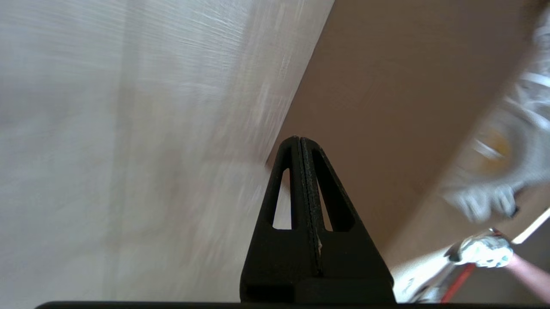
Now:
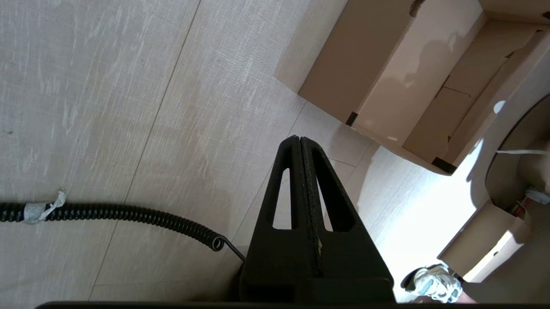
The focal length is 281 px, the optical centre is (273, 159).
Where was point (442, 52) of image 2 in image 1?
out of view
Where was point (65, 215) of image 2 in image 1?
out of view
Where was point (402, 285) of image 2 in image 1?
[444, 255]
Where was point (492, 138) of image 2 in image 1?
out of view
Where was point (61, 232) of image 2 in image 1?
out of view
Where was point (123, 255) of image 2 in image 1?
out of view
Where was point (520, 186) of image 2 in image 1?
out of view
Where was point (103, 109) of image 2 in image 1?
out of view
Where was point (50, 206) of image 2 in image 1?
out of view
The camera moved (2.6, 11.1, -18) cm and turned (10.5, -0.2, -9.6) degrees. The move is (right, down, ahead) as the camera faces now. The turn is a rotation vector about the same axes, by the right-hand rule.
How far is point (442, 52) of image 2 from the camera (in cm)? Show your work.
In image 1: out of view, so can't triangulate
Estimated depth: about 52.4 cm
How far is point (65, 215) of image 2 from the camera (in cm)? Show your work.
In image 1: out of view, so can't triangulate
Estimated depth: about 34.3 cm
